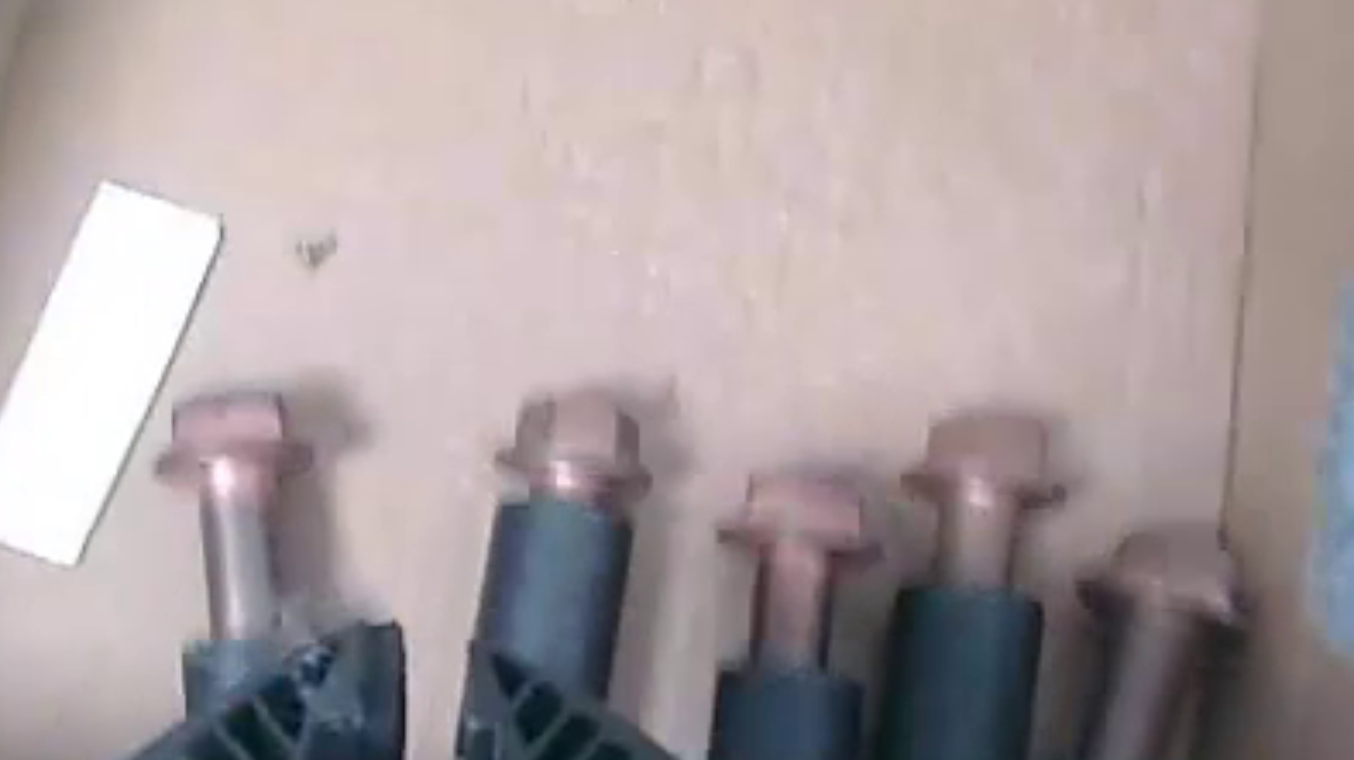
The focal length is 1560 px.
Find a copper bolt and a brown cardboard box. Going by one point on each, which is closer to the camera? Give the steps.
Copper bolt: at (238, 452), depth ≈ 19.7 cm
Brown cardboard box: at (819, 22), depth ≈ 21.9 cm
Compare the depths: 19.7 < 21.9
Answer: copper bolt
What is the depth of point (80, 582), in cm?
20.1
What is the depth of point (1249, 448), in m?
0.202
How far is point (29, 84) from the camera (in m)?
0.216
